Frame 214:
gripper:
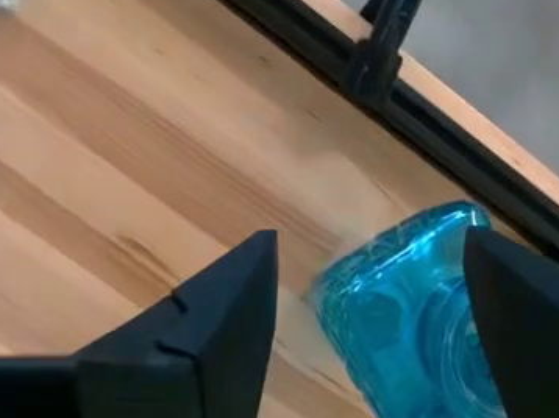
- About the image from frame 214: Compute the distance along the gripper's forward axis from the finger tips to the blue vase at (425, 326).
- 4.7 cm
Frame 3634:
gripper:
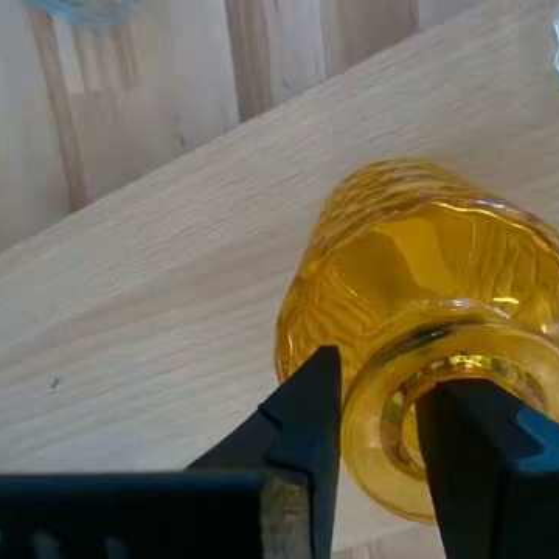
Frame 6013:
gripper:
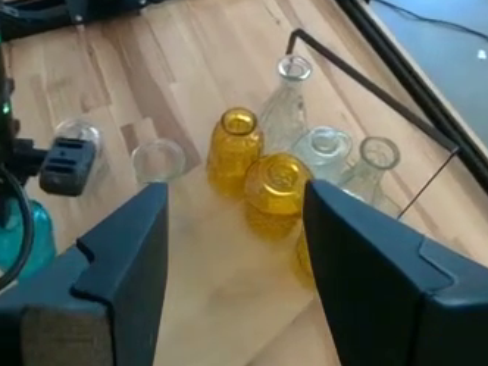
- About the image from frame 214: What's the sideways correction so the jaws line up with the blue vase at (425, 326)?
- 2.3 cm to the right
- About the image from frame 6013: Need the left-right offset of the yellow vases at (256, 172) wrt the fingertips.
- 5.1 cm to the right
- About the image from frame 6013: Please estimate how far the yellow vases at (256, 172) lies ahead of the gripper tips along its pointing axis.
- 32.8 cm
